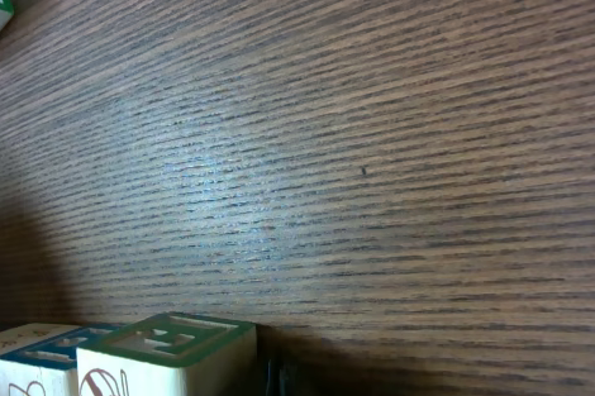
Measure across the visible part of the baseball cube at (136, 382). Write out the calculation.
Physical span ≈ 3.2 cm
Edge pixels: (79, 382), (231, 382)
Apparent span = 231 - 79 = 152 px
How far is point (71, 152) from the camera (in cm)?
12.8
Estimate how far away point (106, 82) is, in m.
0.120
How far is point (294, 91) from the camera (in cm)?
9.4
